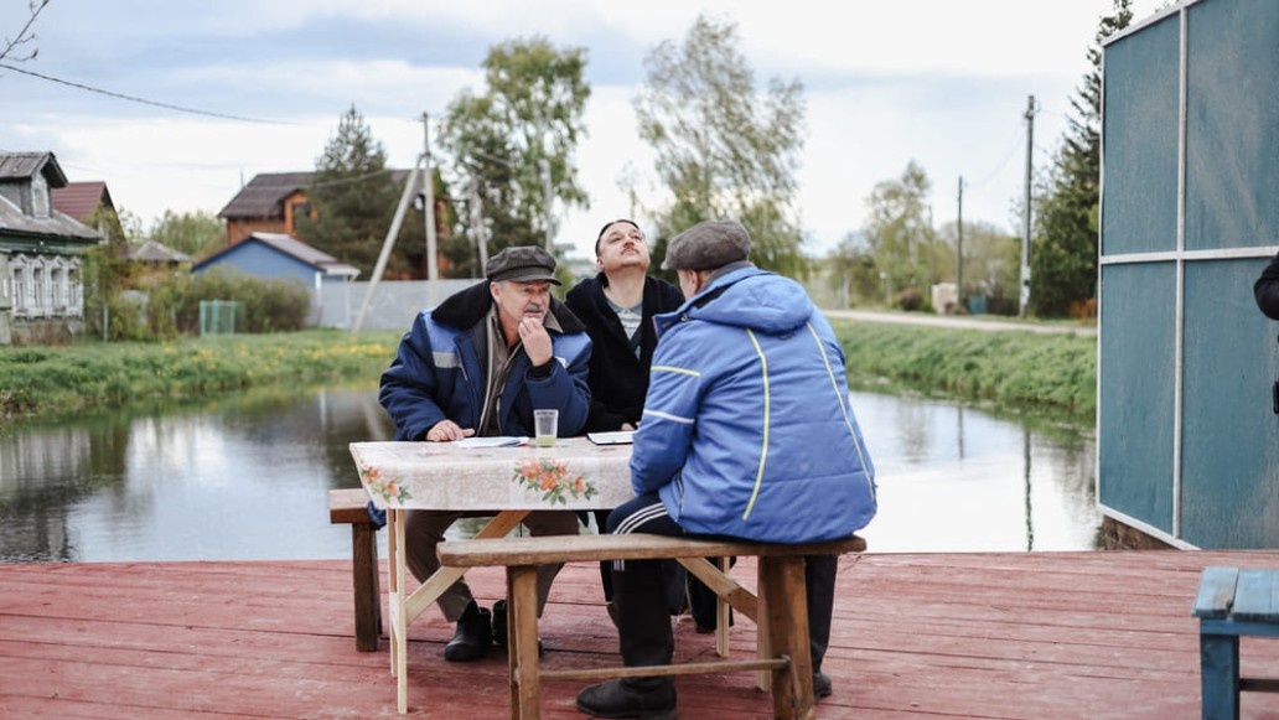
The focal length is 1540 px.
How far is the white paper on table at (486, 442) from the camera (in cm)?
428.1
